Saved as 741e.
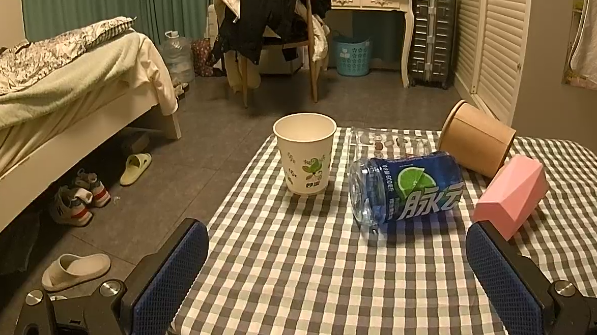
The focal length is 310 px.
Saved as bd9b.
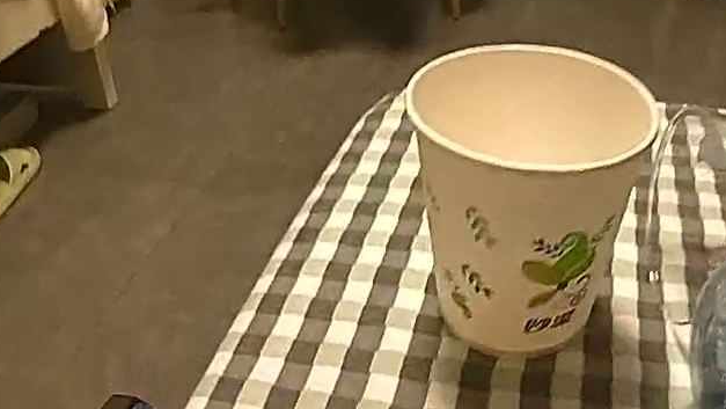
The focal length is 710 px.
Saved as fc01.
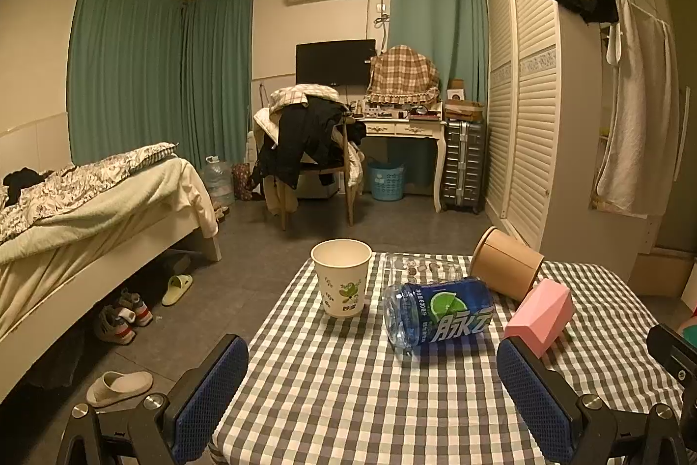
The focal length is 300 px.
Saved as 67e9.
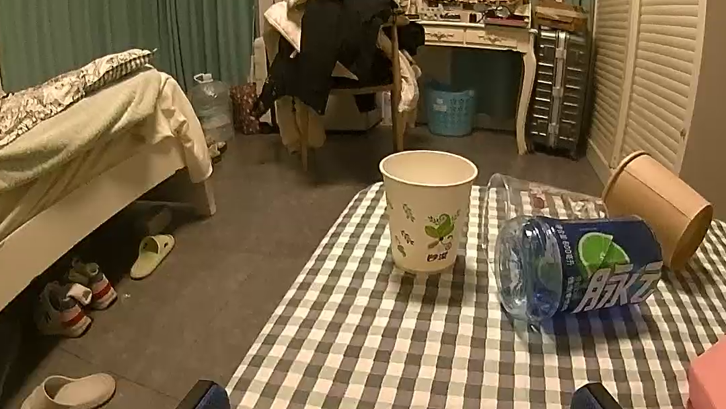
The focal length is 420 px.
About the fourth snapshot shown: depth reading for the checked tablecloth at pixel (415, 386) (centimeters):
22.5
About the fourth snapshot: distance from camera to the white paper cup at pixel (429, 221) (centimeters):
28.6
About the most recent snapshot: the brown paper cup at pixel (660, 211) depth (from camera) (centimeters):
29.6
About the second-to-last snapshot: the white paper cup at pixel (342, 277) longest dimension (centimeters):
9.8
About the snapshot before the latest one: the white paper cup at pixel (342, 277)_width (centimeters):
6.0
